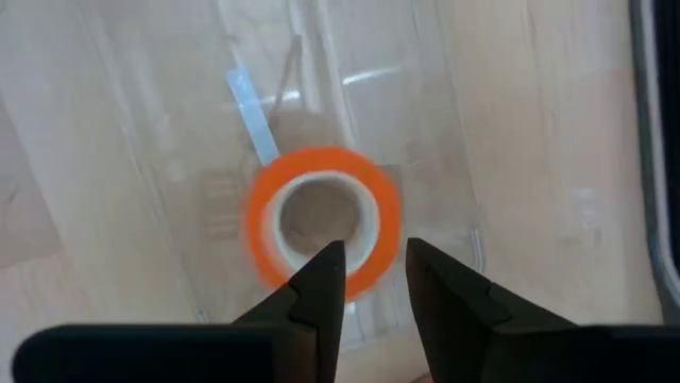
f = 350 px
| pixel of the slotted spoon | not in this picture |
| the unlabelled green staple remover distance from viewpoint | not in this picture |
| distance camera to the spot at <112, 170> | 151 mm |
| the orange tape near <321, 219> ↔ the spot at <573, 113> distance | 145 mm |
